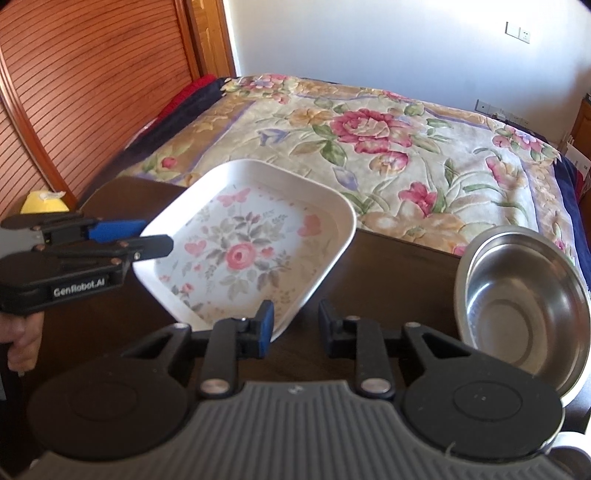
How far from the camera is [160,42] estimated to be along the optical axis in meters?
0.651

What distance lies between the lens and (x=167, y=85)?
775mm

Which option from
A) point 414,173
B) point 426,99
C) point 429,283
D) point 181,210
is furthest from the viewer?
point 426,99

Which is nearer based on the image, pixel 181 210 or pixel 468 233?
pixel 181 210

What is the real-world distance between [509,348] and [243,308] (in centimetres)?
18.3

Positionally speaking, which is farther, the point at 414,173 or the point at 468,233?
the point at 414,173

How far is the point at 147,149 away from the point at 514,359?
89.2 centimetres

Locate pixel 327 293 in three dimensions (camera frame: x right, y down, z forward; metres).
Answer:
(0.018, 0.032, 0.172)

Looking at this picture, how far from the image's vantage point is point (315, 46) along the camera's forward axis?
55.79 inches

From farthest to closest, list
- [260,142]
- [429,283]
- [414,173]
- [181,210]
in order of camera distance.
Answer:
1. [260,142]
2. [414,173]
3. [181,210]
4. [429,283]

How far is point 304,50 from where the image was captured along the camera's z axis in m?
1.468

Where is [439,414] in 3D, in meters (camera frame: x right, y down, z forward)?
(0.029, 0.036, 0.043)

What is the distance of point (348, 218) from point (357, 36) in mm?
1680

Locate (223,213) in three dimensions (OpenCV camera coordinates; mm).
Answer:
(-57, -23, 201)

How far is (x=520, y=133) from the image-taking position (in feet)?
2.370

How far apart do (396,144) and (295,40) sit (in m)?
1.302

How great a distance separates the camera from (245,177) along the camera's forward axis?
0.715 feet

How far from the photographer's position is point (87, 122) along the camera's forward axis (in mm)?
546

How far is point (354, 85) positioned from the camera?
61.01 inches

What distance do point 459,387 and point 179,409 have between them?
63 millimetres

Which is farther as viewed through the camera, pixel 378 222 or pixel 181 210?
pixel 378 222

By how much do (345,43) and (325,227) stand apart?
1710 millimetres

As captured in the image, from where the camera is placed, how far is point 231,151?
0.715 metres
